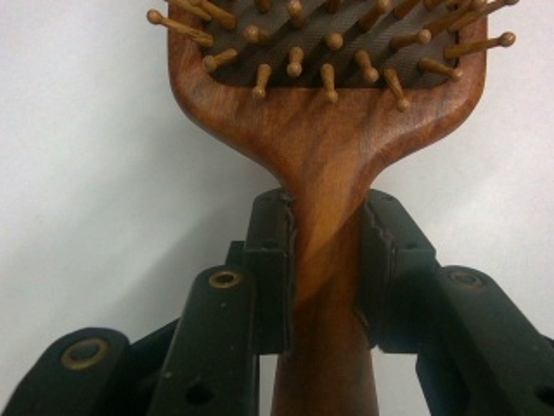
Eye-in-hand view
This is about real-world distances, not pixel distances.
Q1. What's the straight distance from the spot at (348, 311) over to the spot at (380, 399)?
A1. 0.079 meters

Q2. How far does the camera sit from the spot at (70, 111)?
A2. 0.165 meters

Q3. what's the real distance the spot at (49, 281) to the spot at (336, 240)
A3. 0.123 meters

